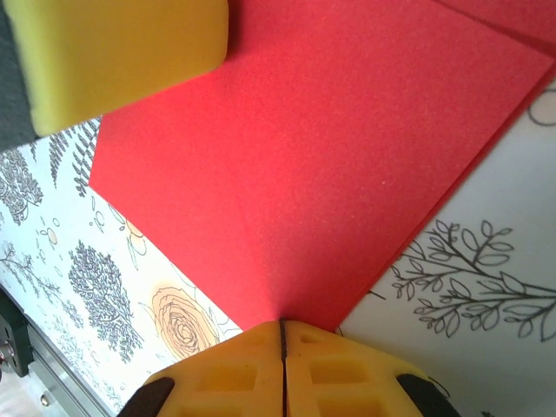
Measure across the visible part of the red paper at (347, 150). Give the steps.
True size ~ 5.3 cm
Opposite edges: (233, 53), (426, 218)
Size in pixels = sqrt((426 - 233)**2 + (218 - 53)**2) = 254 px
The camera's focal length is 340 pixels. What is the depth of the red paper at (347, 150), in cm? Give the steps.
Distance = focal length * true size / size in pixels = 340 * 5.3 / 254 = 7.1 cm
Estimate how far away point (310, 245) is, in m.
0.08
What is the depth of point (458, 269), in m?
0.06
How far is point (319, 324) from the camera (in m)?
0.09
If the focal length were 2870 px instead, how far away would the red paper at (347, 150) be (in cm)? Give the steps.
Distance = focal length * true size / size in pixels = 2870 * 5.3 / 254 = 59.9 cm
